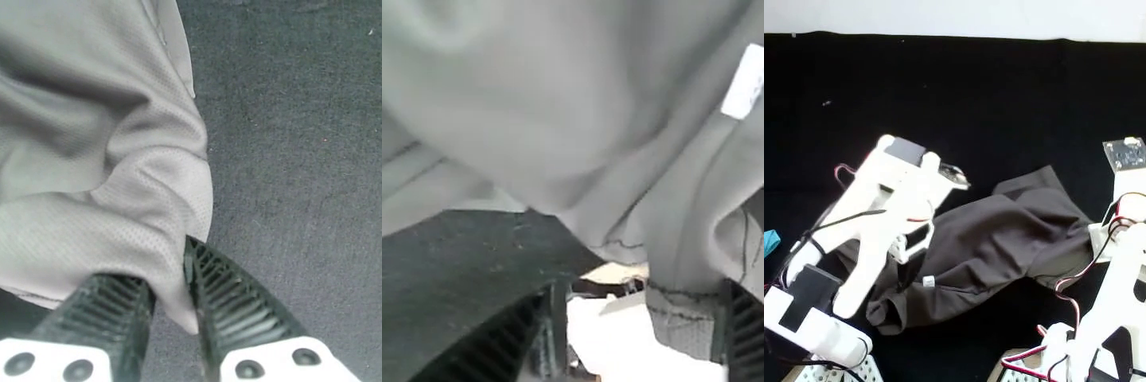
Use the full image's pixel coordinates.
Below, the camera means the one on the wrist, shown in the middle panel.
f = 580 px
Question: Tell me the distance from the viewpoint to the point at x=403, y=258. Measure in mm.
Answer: about 198 millimetres

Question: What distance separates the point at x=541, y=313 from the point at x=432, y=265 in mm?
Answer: about 90 millimetres

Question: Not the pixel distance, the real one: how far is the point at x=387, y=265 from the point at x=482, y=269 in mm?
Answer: about 31 millimetres

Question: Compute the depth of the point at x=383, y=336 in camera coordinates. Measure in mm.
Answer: about 226 millimetres

